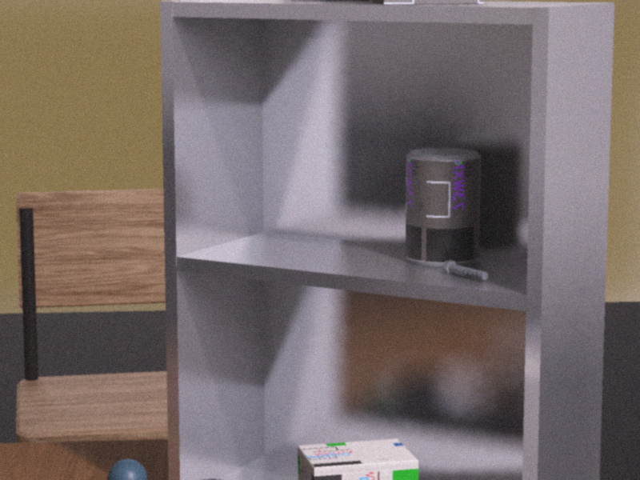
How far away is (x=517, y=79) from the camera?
159.5cm

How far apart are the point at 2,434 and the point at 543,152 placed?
3333 millimetres

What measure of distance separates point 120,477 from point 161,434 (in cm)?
129.2

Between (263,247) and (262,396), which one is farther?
(262,396)

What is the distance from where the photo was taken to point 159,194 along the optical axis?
3.300 metres

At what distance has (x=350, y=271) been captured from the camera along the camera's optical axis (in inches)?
61.04

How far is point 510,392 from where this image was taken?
1652 mm

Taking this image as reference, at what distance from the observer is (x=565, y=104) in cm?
144.3

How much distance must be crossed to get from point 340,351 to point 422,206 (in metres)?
0.248

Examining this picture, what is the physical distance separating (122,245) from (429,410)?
169.4 centimetres

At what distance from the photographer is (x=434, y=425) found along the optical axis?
1.703 metres

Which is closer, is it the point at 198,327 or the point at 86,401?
the point at 198,327

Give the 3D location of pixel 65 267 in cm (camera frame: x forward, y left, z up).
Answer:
(329.2, 52.6, -5.7)

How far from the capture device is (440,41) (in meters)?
1.630

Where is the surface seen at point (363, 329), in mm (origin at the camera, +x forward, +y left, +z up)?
(1728, -47, -97)

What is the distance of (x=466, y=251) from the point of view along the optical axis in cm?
157.6

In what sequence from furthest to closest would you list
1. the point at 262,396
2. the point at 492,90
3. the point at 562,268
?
the point at 262,396, the point at 492,90, the point at 562,268
